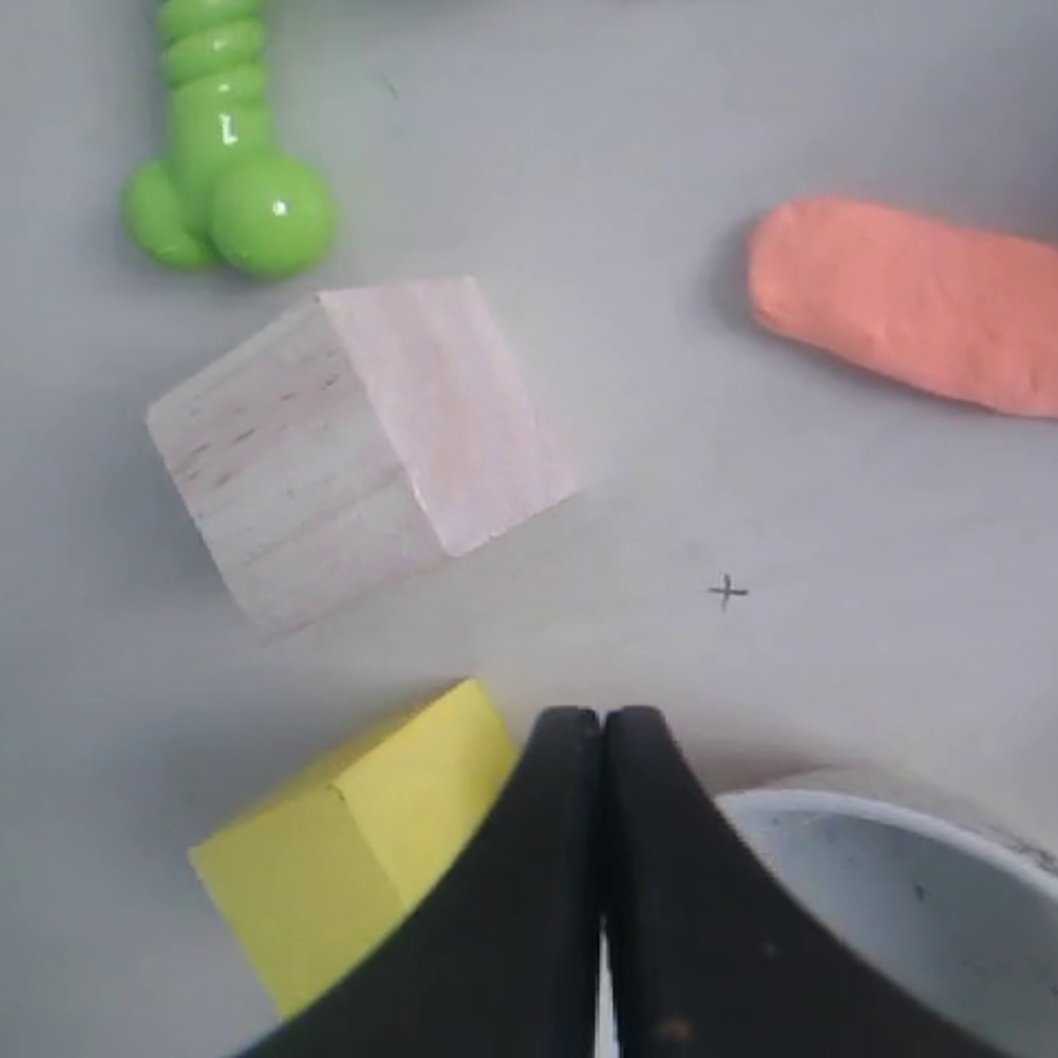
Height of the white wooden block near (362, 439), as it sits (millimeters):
60
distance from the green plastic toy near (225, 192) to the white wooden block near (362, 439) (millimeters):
85
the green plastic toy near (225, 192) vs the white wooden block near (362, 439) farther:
green plastic toy
